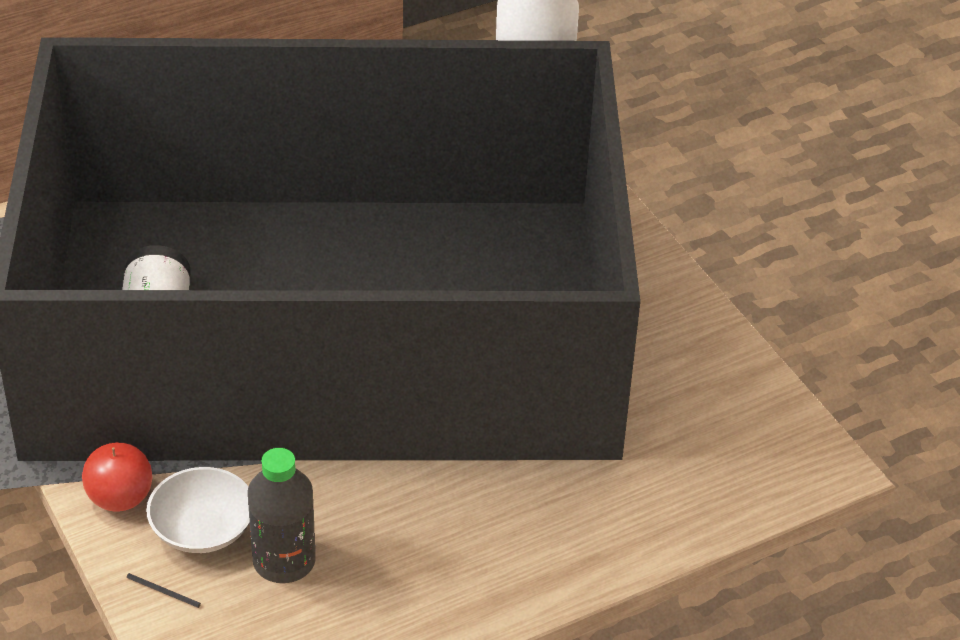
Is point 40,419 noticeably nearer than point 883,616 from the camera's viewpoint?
Yes

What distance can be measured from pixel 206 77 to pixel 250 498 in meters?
0.53

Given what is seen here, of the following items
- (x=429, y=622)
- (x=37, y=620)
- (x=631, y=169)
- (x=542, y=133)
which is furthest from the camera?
(x=631, y=169)

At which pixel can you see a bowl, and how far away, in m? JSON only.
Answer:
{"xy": [199, 509], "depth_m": 2.012}

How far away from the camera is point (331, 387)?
6.544 ft

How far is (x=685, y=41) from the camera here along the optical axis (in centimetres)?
367.6

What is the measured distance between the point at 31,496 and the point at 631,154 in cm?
116.3

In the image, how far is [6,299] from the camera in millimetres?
1903

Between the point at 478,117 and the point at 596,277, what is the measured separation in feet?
0.73

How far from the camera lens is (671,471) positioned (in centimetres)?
207.0

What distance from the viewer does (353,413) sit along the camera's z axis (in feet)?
6.63

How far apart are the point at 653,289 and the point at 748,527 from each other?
342 millimetres

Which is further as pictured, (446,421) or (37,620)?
(37,620)

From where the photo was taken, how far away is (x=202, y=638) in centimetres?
190.8

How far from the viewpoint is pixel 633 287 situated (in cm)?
193.9

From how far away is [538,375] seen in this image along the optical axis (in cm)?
199.1

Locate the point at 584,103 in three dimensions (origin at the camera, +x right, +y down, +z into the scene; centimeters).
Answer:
(11.3, -23.5, 225.2)

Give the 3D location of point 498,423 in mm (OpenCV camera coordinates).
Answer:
(18, 101, 2036)
